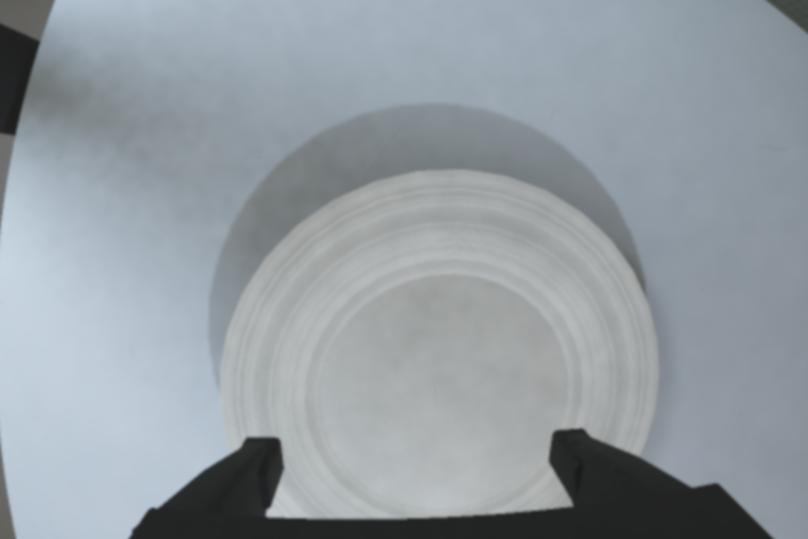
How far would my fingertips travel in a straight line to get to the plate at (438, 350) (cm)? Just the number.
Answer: 10.7
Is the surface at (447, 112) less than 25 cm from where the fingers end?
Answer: yes
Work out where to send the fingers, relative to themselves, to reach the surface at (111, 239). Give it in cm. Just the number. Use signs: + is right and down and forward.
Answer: [-16.1, -5.8, +11.3]
